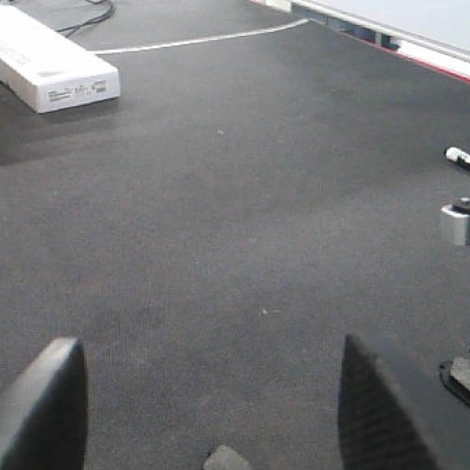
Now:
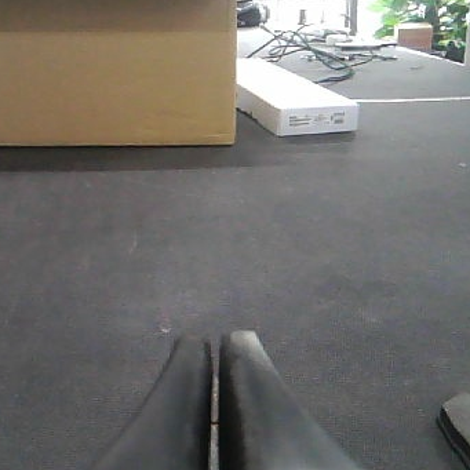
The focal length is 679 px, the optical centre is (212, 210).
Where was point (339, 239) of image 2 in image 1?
[107, 256]
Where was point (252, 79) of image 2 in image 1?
[3, 40]
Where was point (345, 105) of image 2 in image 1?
[104, 72]
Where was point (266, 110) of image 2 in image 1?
[23, 85]
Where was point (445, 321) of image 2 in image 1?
[207, 349]
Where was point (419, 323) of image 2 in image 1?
[184, 356]
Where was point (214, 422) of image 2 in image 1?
on the gripper
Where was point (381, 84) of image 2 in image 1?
[142, 23]
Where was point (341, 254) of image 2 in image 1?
[109, 278]
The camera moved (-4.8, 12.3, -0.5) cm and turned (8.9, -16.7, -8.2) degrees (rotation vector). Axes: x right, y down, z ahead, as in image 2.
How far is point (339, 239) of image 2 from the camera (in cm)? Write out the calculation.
In image 1: (107, 256)
Lens distortion: small
Without the rotation = (107, 256) rotated by (-8.9, 16.7, 8.2) degrees = (293, 362)
Parallax in y = 362 - 239 = 123 px
Pixels from centre = 362 - 210 = 152 px
Depth = (focal length * move down - pixels from centre * move ahead) / parallax = (679 * 12.3 - 152 * (-0.5)) / 123 = (8351.7 - (-76)) / 123 = 8427.7 / 123 = 68.5 cm
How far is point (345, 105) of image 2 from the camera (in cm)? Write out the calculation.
In image 1: (104, 72)
Lens distortion: small
Without the rotation = (104, 72) rotated by (-8.9, 16.7, 8.2) degrees = (316, 180)
Parallax in y = 180 - 105 = 75 px
Pixels from centre = 180 - 210 = -30 px
Depth = (focal length * move down - pixels from centre * move ahead) / parallax = (679 * 12.3 - (-30) * (-0.5)) / 75 = (8351.7 - 15) / 75 = 8336.7 / 75 = 111.2 cm
